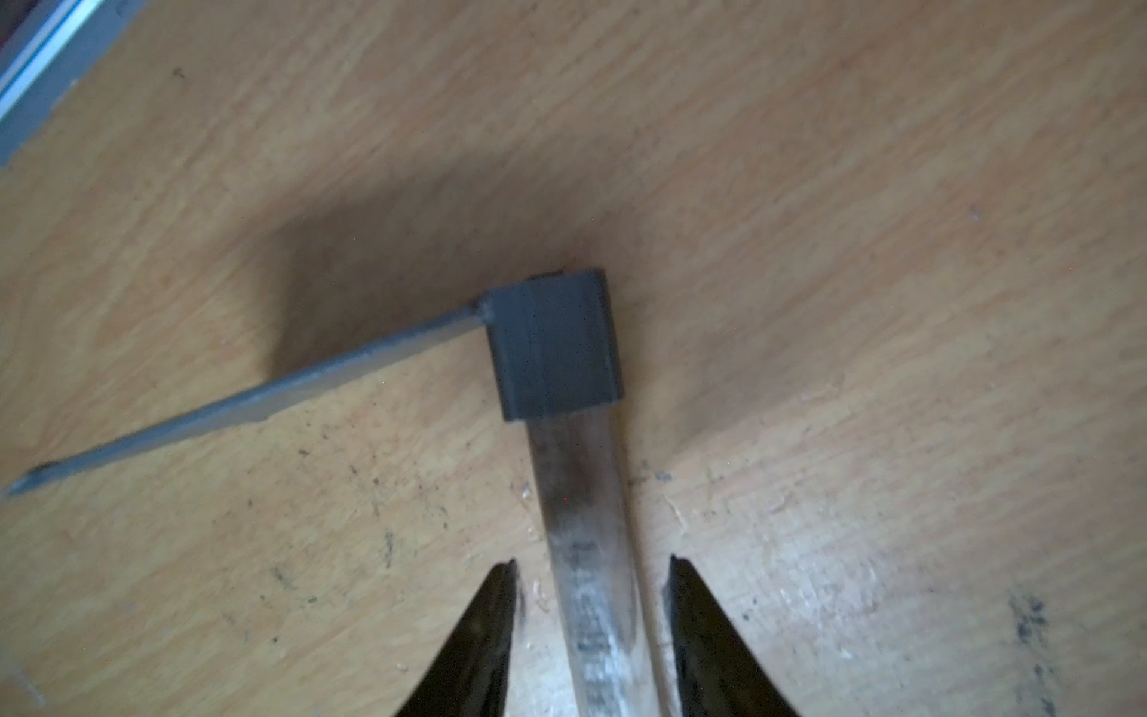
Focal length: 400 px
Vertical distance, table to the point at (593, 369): 2.9cm.
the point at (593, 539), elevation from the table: 2.7cm.
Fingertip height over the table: 3.2cm.
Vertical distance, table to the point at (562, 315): 3.1cm.
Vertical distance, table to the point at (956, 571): 0.0cm.
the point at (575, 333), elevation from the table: 3.0cm.
